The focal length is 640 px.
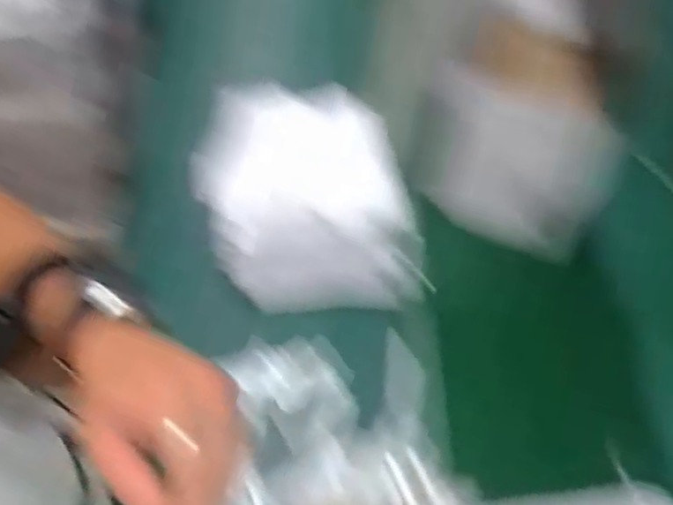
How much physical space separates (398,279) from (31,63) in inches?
20.14

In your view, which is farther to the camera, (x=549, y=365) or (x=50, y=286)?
(x=549, y=365)

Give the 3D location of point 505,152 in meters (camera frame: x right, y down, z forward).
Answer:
(0.193, -0.114, 0.731)

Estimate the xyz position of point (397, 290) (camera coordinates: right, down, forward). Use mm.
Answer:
(72, 45, 755)

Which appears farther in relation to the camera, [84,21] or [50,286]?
[84,21]

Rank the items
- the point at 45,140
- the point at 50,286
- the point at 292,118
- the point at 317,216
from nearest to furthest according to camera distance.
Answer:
the point at 50,286 < the point at 317,216 < the point at 292,118 < the point at 45,140

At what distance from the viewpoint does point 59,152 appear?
34.45 inches

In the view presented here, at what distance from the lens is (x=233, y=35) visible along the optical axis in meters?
1.324

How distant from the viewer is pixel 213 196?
78.9 cm

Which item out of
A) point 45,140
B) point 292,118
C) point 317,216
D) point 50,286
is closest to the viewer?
point 50,286

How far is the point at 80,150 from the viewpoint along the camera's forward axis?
2.832ft

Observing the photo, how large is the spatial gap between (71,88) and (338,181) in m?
0.359

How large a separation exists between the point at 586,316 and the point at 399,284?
0.216 metres

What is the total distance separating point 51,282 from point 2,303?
33 millimetres

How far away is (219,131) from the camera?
2.595 ft

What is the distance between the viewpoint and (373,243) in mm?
716

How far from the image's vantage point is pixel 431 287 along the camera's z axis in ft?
2.571

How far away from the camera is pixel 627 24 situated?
2.543ft

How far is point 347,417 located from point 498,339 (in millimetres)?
219

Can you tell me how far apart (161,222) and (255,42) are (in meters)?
0.624

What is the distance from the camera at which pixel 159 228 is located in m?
0.831

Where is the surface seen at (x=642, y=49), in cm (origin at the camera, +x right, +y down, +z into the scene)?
(38.2, -25.3, 80.3)
